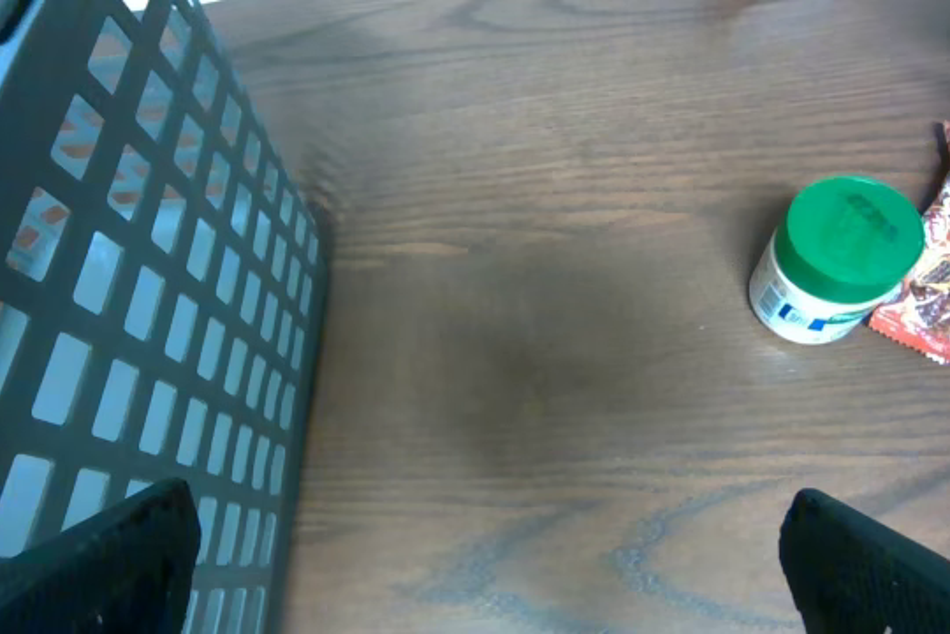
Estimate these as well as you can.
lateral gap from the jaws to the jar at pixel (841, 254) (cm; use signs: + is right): 17
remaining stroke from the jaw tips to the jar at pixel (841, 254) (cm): 20
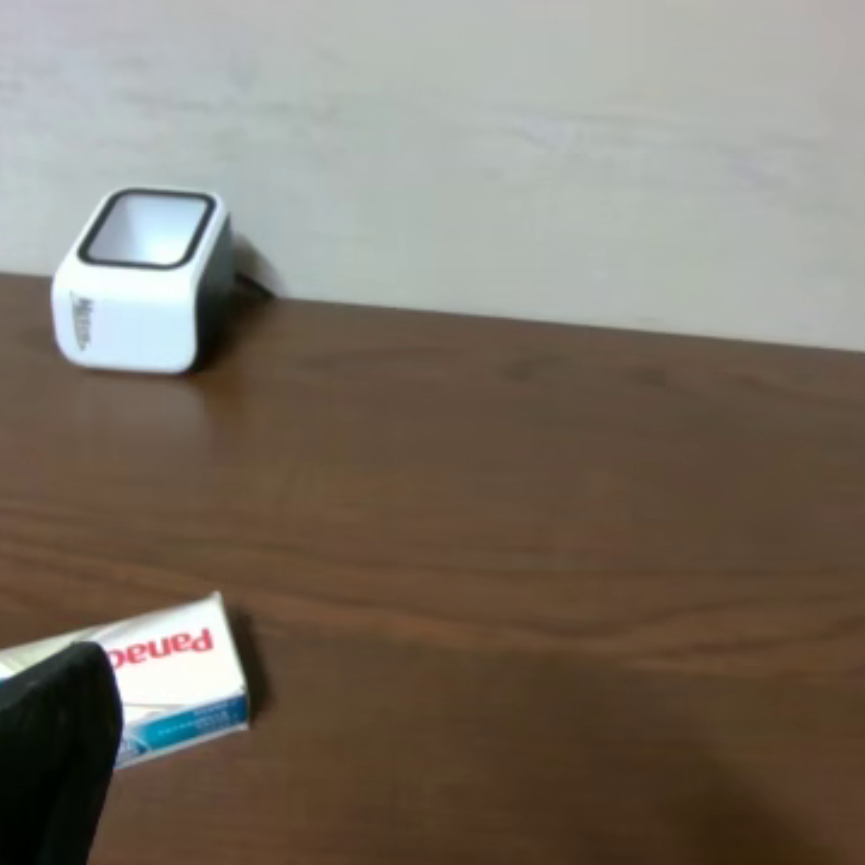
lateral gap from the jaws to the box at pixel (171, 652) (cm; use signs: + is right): -12
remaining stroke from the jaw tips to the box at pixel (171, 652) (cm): 14
